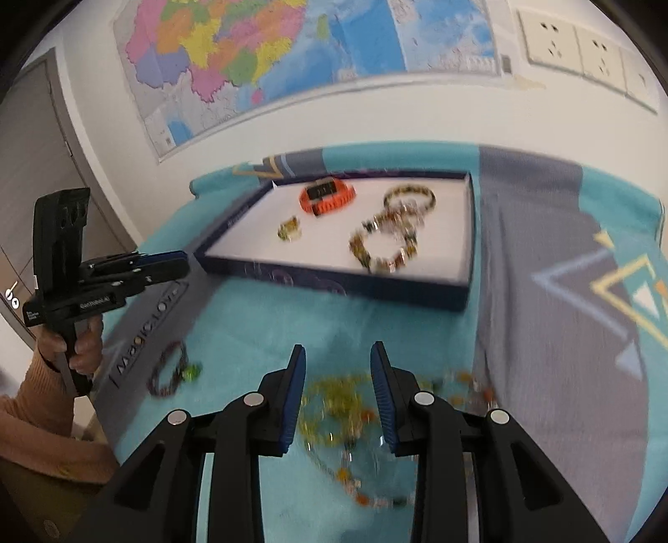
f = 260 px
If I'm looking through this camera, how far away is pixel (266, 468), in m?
0.126
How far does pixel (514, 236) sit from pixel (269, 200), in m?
0.338
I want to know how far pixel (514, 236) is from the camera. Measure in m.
0.205
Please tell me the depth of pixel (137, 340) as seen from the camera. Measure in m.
0.241
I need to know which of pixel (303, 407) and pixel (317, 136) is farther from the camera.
pixel (317, 136)
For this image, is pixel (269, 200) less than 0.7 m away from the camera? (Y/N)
Y.
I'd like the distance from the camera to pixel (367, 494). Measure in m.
0.105
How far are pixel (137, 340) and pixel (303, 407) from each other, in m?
0.241
